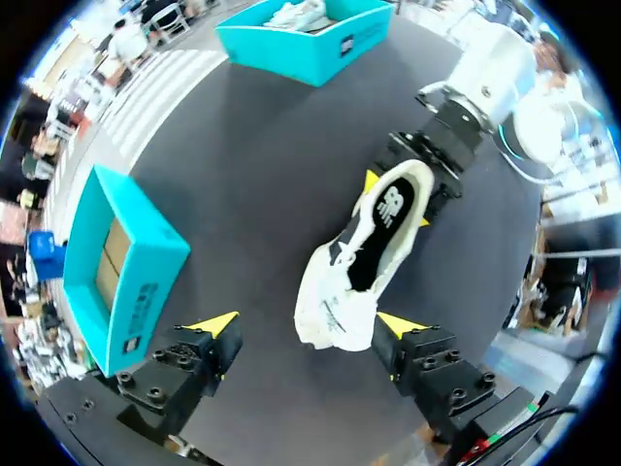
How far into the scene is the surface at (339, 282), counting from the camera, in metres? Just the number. 0.242
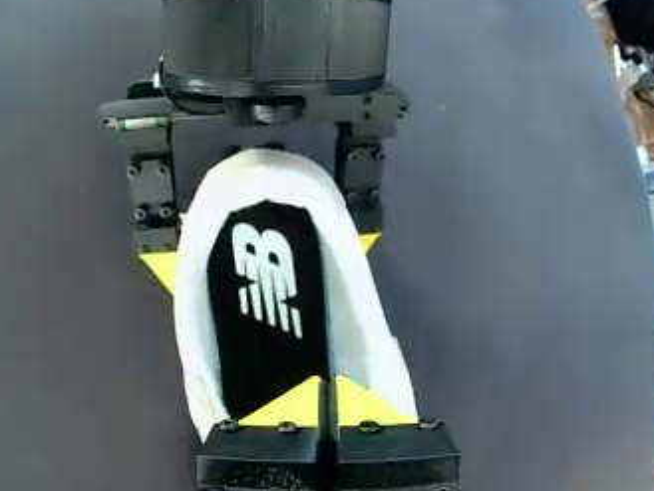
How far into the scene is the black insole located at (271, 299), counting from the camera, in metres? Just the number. 0.199
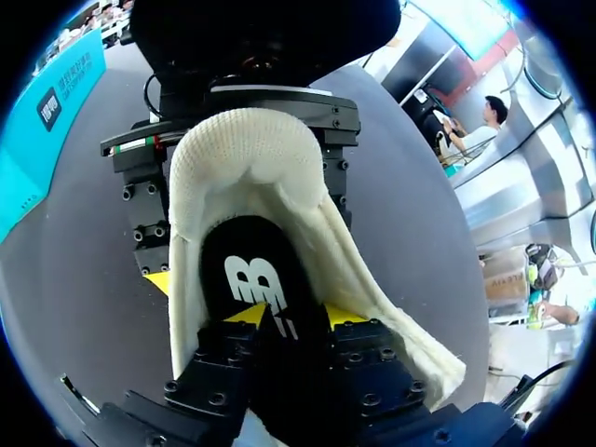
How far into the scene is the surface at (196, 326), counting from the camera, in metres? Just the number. 0.069
